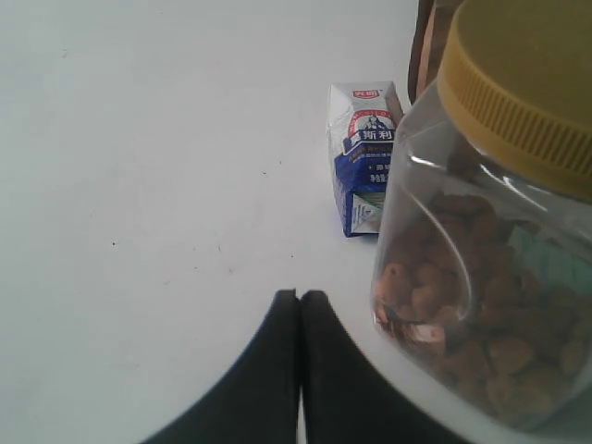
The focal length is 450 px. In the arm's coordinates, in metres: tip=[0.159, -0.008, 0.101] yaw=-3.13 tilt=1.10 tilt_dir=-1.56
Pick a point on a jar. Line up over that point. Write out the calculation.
Jar: at (481, 306)
Going straight down, the gripper lands at: (298, 441)
Offset right in the picture ≈ 0.061 m
Offset up in the picture ≈ 0.021 m
Picture right, in the arm's axes = (cos(yaw), sin(yaw)) = (cos(-3.13), sin(-3.13)) = (-1.000, -0.012)
Picture up, in the arm's axes = (-sin(yaw), cos(yaw)) = (0.012, -1.000)
Move = offset right × picture right + offset up × picture up = 0.061 × (-1.000, -0.012) + 0.021 × (0.012, -1.000) = (-0.061, -0.022) m
New position = tip + move = (0.159, -0.008) + (-0.061, -0.022) = (0.098, -0.030) m
Distance to move = √((-0.061)² + (-0.022)²) = 0.065 m
Lined up already (within 0.02 m)? 0.065 ≥ 0.02, so no
